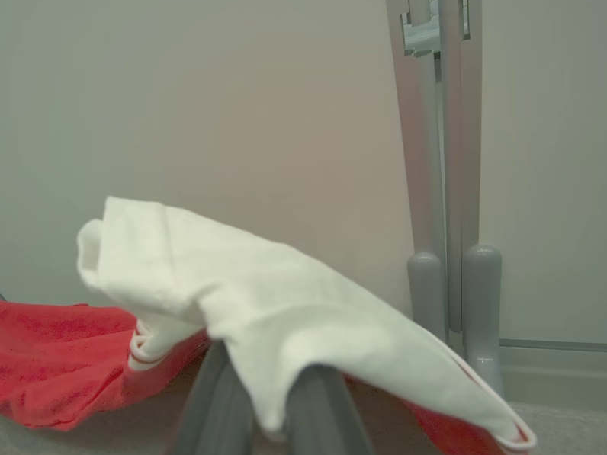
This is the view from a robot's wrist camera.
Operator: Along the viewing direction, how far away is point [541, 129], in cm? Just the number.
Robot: 27.1
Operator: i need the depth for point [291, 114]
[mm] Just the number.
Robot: 311
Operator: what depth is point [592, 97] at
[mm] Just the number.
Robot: 260
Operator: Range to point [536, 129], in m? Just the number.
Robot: 0.272
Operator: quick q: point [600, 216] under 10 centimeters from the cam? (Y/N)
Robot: N
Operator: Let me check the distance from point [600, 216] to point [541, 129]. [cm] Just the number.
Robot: 8.4
